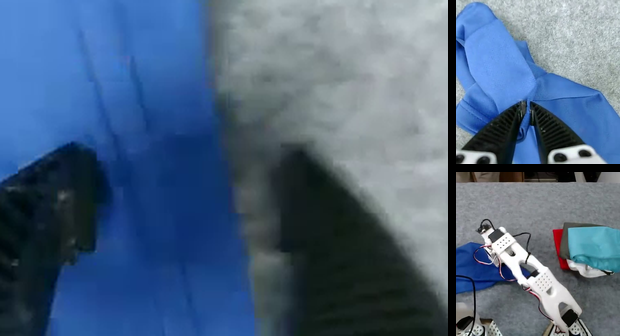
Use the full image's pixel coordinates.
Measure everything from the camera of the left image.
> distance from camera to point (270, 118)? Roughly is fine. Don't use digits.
five inches
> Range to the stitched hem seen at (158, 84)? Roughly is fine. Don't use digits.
four inches
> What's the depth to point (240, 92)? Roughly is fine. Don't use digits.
four inches
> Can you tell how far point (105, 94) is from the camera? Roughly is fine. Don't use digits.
four inches
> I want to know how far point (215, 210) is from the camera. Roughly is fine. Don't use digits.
five inches
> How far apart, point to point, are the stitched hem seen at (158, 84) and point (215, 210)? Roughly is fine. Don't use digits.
one inch
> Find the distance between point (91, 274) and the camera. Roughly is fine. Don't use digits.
five inches
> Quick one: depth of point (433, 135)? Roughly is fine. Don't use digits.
five inches
